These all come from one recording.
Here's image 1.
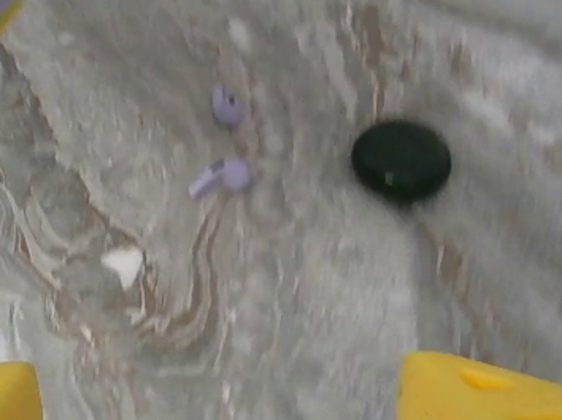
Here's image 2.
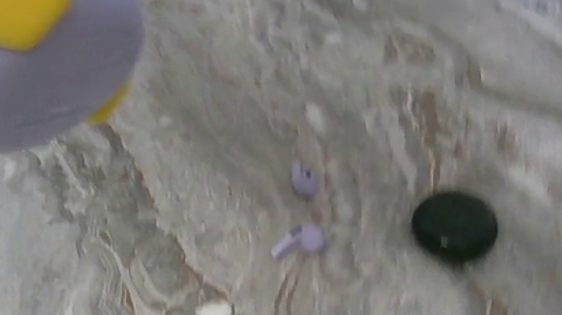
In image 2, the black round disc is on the right.
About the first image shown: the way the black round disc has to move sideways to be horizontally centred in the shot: left.
